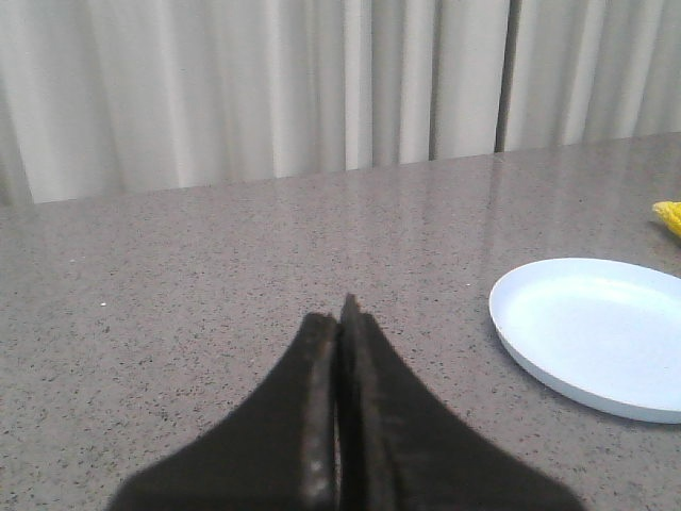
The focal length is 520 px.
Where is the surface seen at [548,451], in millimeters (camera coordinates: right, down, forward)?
(119, 127, 303)

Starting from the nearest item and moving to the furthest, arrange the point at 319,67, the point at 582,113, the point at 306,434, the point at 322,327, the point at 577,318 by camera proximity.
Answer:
the point at 306,434, the point at 322,327, the point at 577,318, the point at 319,67, the point at 582,113

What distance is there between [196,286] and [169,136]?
29.4 centimetres

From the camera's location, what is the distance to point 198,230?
594 millimetres

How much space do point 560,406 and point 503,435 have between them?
0.048 m

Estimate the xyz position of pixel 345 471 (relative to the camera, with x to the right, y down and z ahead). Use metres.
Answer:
(0.001, 0.044, 0.096)

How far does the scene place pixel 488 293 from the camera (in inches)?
17.97

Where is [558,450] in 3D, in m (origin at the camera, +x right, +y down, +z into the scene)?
(0.125, 0.126, 0.303)

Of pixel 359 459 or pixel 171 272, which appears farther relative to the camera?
pixel 171 272

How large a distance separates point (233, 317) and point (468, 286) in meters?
0.207

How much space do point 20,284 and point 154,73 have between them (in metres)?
0.307

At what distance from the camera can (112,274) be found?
1.662ft

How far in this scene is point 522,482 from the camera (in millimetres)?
61

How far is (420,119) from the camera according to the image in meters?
0.775

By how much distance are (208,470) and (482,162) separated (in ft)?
2.543

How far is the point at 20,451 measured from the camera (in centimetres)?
31.3

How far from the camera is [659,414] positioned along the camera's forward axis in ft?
1.009

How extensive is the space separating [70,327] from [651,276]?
482mm

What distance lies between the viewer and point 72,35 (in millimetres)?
625

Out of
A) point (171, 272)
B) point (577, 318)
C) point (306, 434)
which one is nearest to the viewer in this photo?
point (306, 434)

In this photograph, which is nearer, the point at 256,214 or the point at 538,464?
the point at 538,464

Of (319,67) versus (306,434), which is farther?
(319,67)

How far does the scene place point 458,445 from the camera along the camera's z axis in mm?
69
